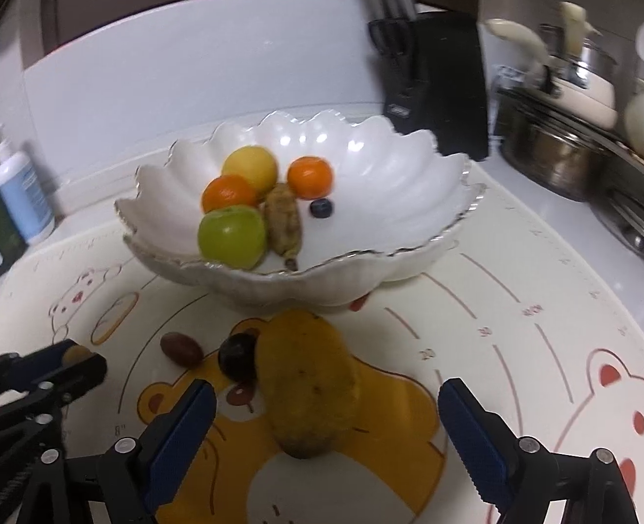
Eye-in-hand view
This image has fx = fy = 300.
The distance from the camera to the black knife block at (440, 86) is 31.4 cm.
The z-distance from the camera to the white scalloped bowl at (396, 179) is 29.4 cm.
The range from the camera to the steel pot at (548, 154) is 34.8 cm.
